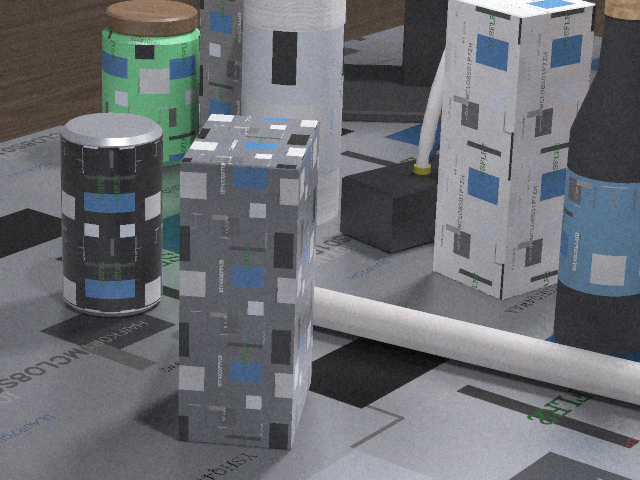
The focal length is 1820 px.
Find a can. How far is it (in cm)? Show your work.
Position in the image: (112, 213)
Edge pixels: (111, 113), (111, 316)
Apparent span = 316 − 113 = 203 px
Real span ≈ 13.3 cm
Depth = focal length × real span ÷ apparent span = 1820 × 13.3 ÷ 203 = 119.2 cm
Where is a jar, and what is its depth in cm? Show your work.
Position in the image: (154, 68)
Edge pixels: (102, 83), (198, 83)
Apparent span = 198 − 102 = 96 px
Real span ≈ 7.8 cm
Depth = focal length × real span ÷ apparent span = 1820 × 7.8 ÷ 96 = 147.9 cm
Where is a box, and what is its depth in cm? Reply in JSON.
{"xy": [508, 139], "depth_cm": 120.3}
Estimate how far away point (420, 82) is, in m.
1.717
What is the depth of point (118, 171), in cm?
115.3
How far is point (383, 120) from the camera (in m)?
1.634
